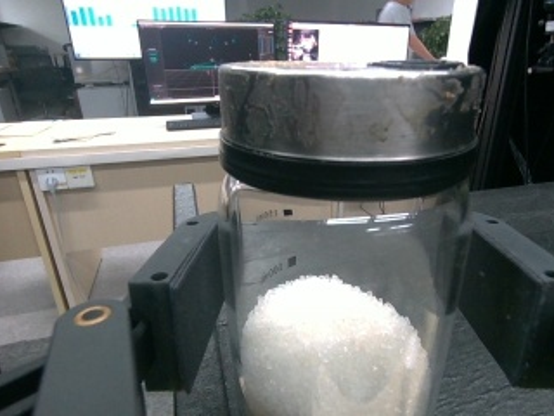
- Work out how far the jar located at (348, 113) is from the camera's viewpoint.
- 59 mm, roughly.
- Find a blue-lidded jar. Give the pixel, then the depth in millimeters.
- This photo doesn't show any blue-lidded jar.
